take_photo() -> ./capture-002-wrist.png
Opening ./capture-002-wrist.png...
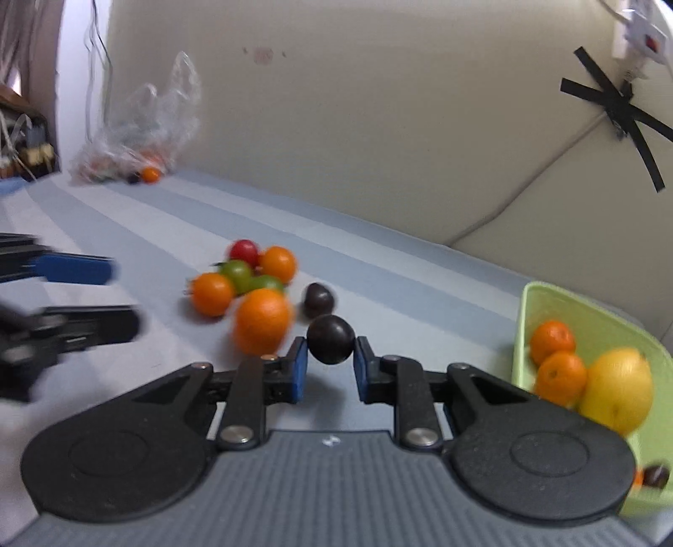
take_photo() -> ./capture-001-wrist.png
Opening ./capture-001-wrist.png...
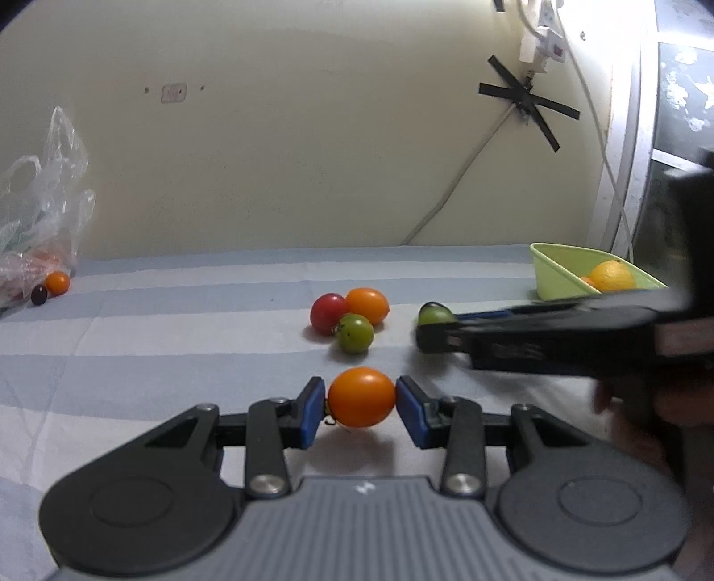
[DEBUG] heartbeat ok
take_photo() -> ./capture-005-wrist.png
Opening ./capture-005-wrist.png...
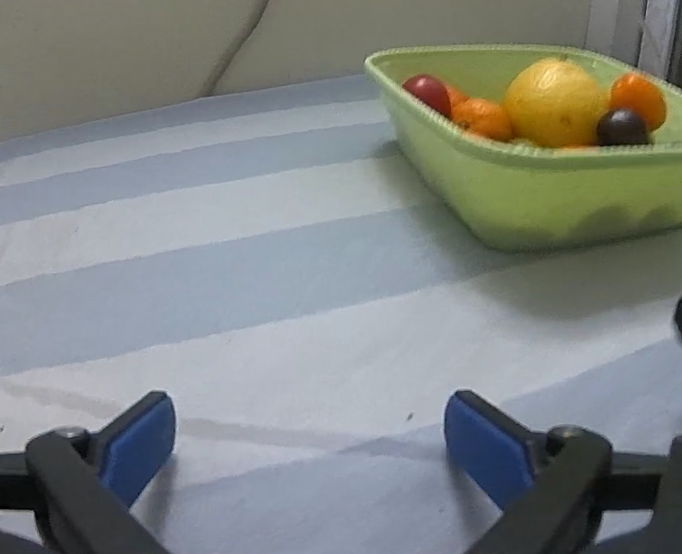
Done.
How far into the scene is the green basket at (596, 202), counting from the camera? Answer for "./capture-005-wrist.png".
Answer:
~0.229 metres
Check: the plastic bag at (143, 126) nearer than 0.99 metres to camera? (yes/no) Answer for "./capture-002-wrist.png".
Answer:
yes
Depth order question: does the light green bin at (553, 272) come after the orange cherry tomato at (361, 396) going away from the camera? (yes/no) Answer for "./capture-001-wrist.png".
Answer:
yes
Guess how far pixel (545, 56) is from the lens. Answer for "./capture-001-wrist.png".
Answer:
~0.339 metres
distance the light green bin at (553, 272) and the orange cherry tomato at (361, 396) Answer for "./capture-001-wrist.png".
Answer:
~0.260 metres
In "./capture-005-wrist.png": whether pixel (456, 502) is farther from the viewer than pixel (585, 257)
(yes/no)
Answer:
no
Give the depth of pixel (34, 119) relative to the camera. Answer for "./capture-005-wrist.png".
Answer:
~0.433 metres
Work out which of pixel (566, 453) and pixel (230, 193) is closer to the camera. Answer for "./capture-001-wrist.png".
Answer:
pixel (566, 453)
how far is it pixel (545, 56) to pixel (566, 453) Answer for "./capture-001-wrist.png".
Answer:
~0.548 metres
